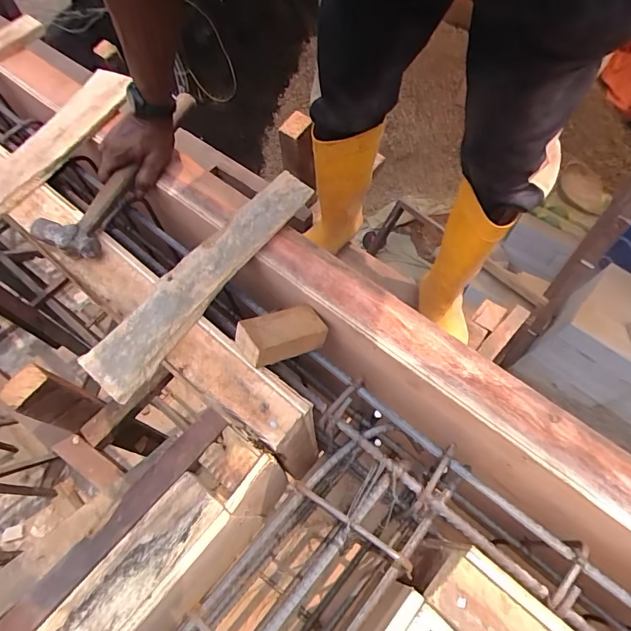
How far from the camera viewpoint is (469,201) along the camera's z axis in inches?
26.89

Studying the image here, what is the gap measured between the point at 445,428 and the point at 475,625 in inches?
7.88

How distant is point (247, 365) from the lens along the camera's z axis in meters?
0.485

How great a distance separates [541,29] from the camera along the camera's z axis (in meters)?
0.450

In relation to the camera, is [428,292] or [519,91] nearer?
[519,91]

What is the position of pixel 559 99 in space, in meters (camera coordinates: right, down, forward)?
(0.288, -0.255, 0.497)

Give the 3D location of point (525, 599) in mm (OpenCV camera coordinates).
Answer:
(190, 257, 382)

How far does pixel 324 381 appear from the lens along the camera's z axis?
0.704 m

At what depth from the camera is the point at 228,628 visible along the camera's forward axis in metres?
0.678

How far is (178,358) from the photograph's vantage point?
49.4cm

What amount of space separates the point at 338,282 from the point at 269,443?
20.9cm

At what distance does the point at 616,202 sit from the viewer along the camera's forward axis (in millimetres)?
1852

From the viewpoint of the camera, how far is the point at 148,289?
1.747ft

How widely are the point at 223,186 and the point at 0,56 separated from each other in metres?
0.503

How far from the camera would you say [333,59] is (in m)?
0.613

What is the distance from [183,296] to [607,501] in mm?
498

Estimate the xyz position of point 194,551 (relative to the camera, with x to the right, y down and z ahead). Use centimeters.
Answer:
(-11.6, 22.6, 40.4)

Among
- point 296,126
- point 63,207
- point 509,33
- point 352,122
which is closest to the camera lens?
point 509,33

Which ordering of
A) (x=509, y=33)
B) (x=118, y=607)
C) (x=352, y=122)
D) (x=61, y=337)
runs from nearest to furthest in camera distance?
(x=118, y=607)
(x=509, y=33)
(x=352, y=122)
(x=61, y=337)

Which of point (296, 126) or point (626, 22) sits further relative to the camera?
point (296, 126)

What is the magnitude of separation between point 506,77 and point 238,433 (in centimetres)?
52.2

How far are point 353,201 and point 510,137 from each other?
0.360 m
